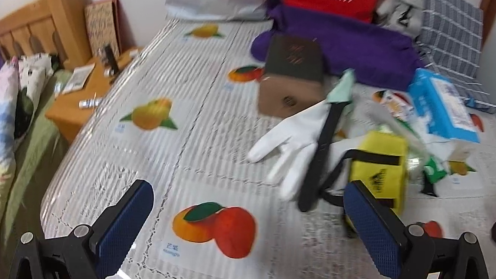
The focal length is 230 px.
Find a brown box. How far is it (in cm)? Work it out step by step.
Position in the image: (290, 86)
Endpoints: (263, 74), (323, 80)
Size in the image = √((323 − 263)² + (80 − 74)²) = 60 px
Real size ≈ 7.3 cm
Distance from the camera = focal length × real size ÷ size in the image = 230 × 7.3 ÷ 60 = 28.0 cm
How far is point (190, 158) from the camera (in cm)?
25.7
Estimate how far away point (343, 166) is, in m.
0.210
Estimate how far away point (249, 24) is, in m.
0.487
